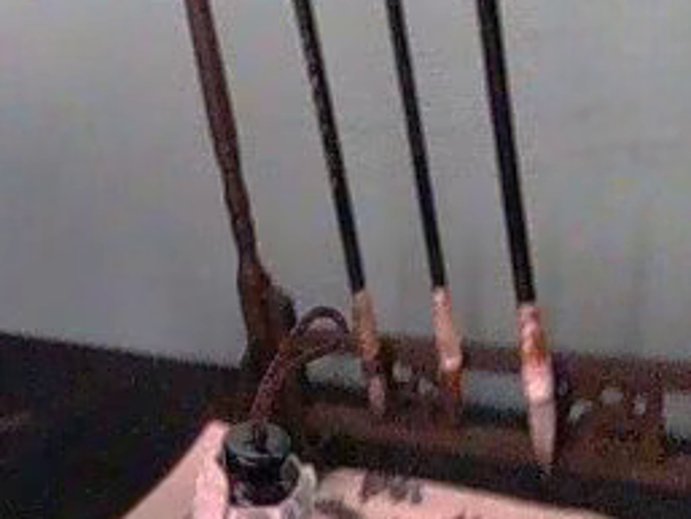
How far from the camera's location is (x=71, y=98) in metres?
0.762

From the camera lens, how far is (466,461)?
0.601m

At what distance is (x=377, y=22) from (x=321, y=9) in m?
0.038

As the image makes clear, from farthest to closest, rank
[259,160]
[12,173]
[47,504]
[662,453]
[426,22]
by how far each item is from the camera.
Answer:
[12,173], [259,160], [47,504], [426,22], [662,453]

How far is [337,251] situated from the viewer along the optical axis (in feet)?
2.233

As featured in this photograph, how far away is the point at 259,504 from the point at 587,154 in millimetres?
473

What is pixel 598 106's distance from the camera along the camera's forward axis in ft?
1.812

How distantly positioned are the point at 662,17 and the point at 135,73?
35.0cm

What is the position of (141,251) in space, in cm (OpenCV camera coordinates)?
(-15.4, -0.6, 78.9)

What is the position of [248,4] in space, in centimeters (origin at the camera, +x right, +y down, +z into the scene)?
(-5.9, -15.3, 64.0)

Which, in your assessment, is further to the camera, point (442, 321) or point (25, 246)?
point (25, 246)

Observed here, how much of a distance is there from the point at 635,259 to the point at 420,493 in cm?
16.7

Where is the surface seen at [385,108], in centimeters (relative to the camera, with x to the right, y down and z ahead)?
(2.1, -8.6, 62.1)

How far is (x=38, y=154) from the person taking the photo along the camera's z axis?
0.808 meters

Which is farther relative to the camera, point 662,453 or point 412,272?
point 412,272

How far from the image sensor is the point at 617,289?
0.588 m

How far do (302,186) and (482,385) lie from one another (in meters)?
0.166

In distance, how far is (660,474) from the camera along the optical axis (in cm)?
47.1

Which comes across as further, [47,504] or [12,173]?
[12,173]

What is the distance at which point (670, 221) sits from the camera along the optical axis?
55.8cm

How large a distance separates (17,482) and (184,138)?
0.843 ft

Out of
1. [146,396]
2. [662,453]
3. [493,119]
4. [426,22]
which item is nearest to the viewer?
[493,119]

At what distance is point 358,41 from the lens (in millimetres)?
610
